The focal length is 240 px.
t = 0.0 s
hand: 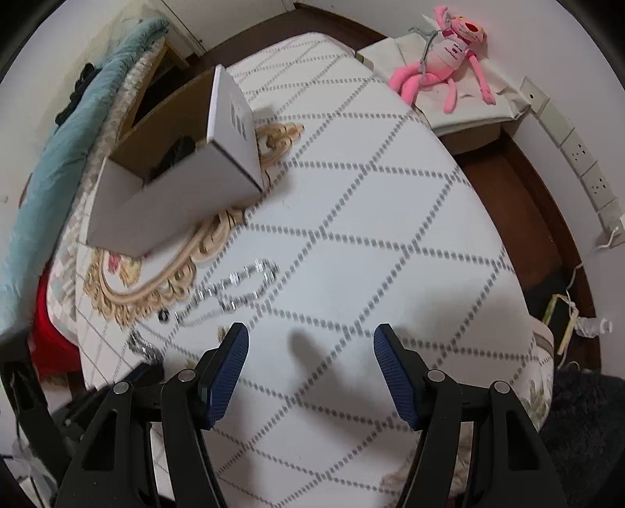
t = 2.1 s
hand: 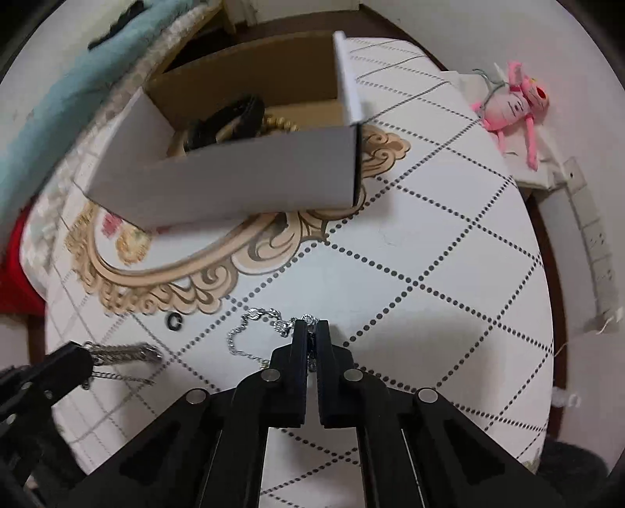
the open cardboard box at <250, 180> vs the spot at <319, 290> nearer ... the open cardboard box at <250, 180>
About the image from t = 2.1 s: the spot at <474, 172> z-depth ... 0.14 m
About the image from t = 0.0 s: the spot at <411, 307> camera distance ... 0.13 m
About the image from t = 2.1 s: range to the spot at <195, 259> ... 0.15 m
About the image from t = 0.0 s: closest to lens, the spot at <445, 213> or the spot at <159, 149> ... the spot at <445, 213>
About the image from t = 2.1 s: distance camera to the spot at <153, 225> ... 0.16 m
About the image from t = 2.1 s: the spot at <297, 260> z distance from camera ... 0.14 m
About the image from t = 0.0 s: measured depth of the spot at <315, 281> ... 0.16 m
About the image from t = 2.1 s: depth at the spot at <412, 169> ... 0.15 m
